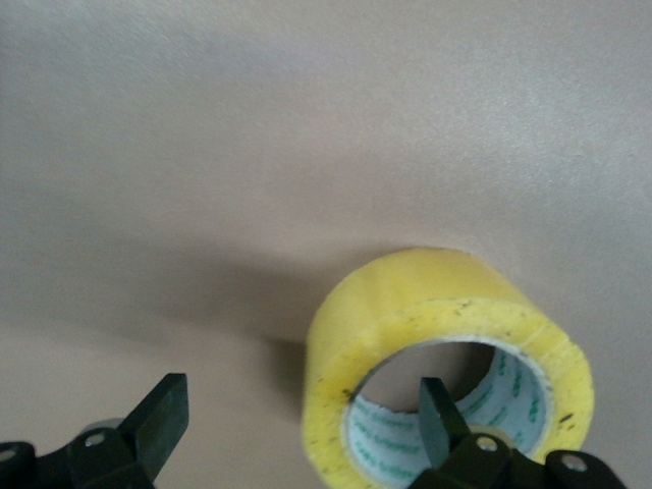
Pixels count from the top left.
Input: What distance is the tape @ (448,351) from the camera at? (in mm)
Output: 191 mm
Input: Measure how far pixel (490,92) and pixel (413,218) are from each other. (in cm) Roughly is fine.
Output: 6 cm
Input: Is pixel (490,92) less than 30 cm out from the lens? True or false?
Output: True
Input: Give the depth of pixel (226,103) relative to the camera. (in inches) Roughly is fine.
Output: 6 in
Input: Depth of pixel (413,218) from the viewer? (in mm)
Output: 167 mm
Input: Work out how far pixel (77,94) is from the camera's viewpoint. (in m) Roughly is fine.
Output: 0.15 m
